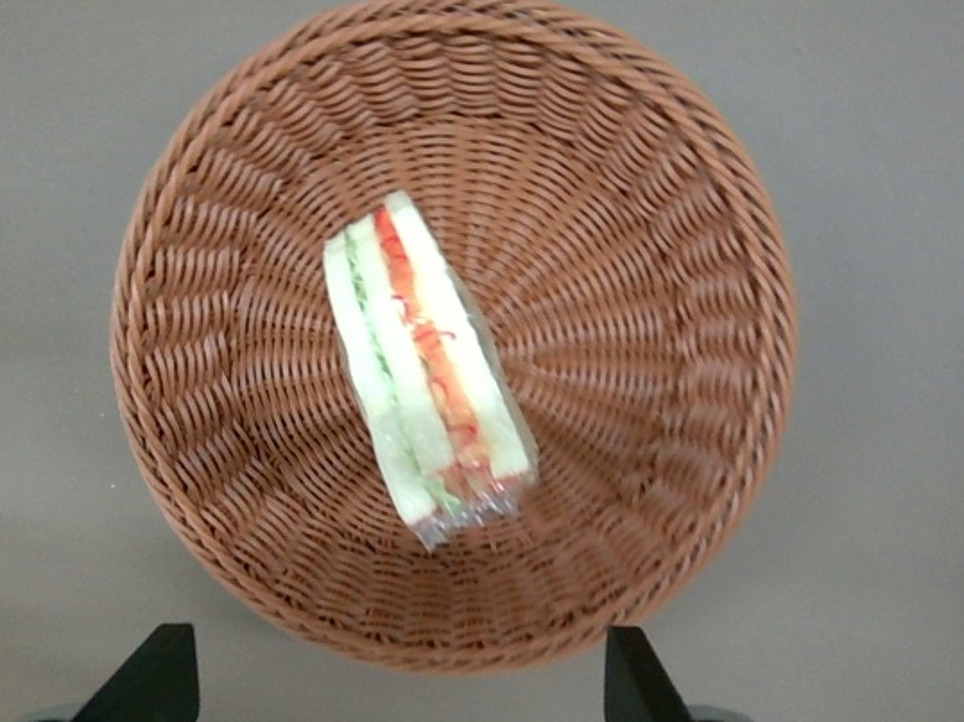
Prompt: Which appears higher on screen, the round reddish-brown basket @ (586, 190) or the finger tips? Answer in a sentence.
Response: In the camera image, the round reddish-brown basket @ (586, 190) appears higher than the finger tips.

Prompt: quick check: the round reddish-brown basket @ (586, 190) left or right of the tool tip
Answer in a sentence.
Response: With respect to the fingers, the round reddish-brown basket @ (586, 190) is located on the right.

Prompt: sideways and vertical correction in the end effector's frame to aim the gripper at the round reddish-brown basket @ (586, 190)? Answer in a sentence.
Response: In the gripper frame, pointing the fingers straight at the round reddish-brown basket @ (586, 190) calls for a shift of 73 mm right and 128 mm up.

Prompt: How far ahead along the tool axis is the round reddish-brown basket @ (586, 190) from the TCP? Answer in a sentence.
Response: The approach depth from the fingertips to the round reddish-brown basket @ (586, 190) is about 180 mm.

